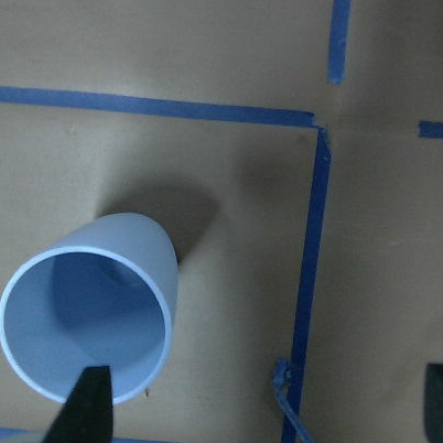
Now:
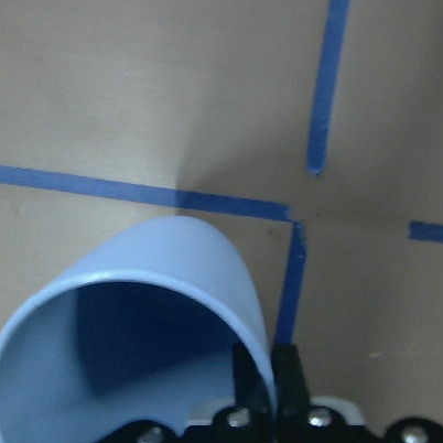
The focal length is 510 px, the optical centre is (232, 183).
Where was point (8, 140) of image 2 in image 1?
[57, 65]
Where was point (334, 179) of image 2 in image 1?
[353, 86]
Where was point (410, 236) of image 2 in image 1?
[420, 135]
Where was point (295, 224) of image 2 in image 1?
[320, 129]
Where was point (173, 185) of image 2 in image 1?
[211, 100]
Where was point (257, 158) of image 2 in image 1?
[285, 71]
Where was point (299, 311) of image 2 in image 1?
[325, 208]
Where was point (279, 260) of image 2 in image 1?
[306, 163]
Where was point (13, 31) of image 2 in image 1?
out of view
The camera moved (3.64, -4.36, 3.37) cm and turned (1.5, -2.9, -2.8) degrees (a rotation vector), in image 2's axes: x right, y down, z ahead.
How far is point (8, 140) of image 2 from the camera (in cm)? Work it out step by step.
Same point in image 1: (57, 65)
Lens distortion: small
Corrected for the turn = (57, 65) rotated by (-1.5, 2.9, 2.8) degrees = (92, 73)
Shift in x = 92 - 8 = 84 px
Pixels from centre = 92 - 232 = -140 px
Depth = (focal length · move right - pixels from centre · move ahead) / shift = (510 · 3.64 - (-140) · 3.37) / 84 = (1856.4 - (-471.8)) / 84 = 2328.2 / 84 = 27.7 cm
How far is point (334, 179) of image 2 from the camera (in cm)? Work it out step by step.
Same point in image 1: (353, 86)
Lens distortion: small
Corrected for the turn = (353, 86) rotated by (-1.5, 2.9, 2.8) degrees = (384, 105)
Shift in y = 105 - 179 = -74 px
Pixels from centre = 105 - 183 = -78 px
Depth = (focal length · move down - pixels from centre · move ahead) / shift = (510 · (-4.36) - (-78) · 3.37) / (-74) = (-2223.6 - (-262.86)) / (-74) = -1960.74 / (-74) = 26.5 cm
